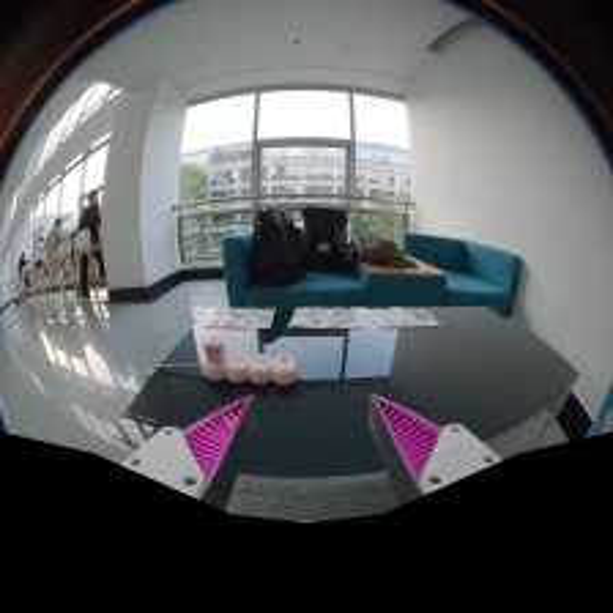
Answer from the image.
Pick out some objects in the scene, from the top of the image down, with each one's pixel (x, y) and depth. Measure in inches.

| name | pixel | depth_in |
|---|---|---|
| black backpack | [324, 228] | 58.0 |
| black backpack | [277, 244] | 42.9 |
| brown bag | [376, 250] | 46.8 |
| teal sofa | [477, 275] | 57.4 |
| wooden side table | [420, 285] | 43.8 |
| teal sofa | [316, 288] | 44.5 |
| printed paper sheet | [395, 316] | 29.7 |
| printed paper sheet | [302, 318] | 29.1 |
| pink cylindrical container | [214, 351] | 17.5 |
| pink cylindrical container | [236, 365] | 17.6 |
| pink cylindrical container | [285, 368] | 17.5 |
| pink cylindrical container | [261, 368] | 17.4 |
| pink cylindrical container | [212, 370] | 17.3 |

